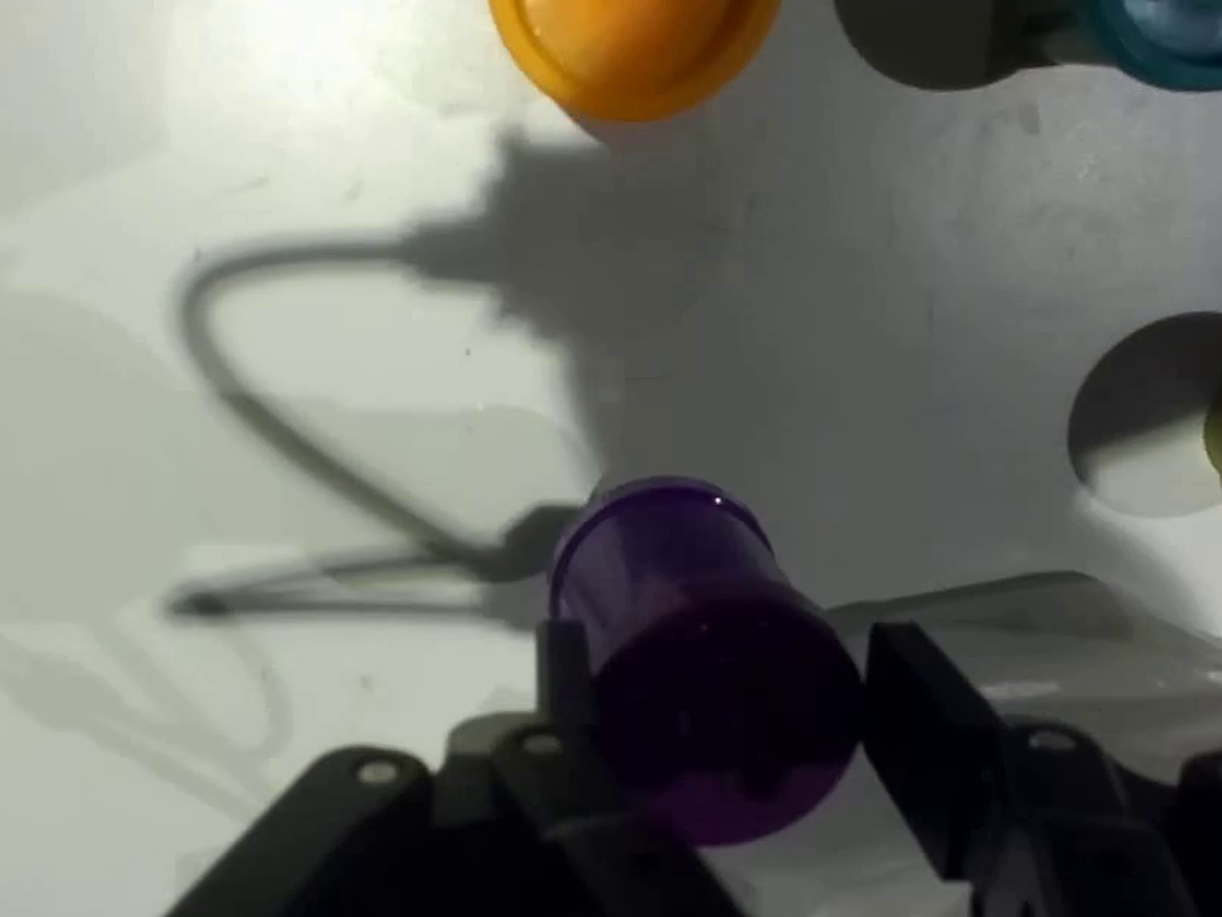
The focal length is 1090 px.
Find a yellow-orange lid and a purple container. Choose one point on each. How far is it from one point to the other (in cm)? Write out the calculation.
Yellow-orange lid: pixel (625, 57), depth ≈ 18.8 cm
Purple container: pixel (725, 671), depth ≈ 15.9 cm
Gap in the image plane ≈ 10.4 cm
Depth gap = 18.8 - 15.9 = 2.9 cm
Total distance = √(gap in the image plane² + depth gap²) = √(10.4² + 2.9²) = 10.8 cm
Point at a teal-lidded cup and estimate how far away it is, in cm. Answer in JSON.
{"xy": [1199, 46], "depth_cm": 18.9}
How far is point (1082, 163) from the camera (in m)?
0.246
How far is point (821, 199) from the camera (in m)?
0.248
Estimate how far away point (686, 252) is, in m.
0.253
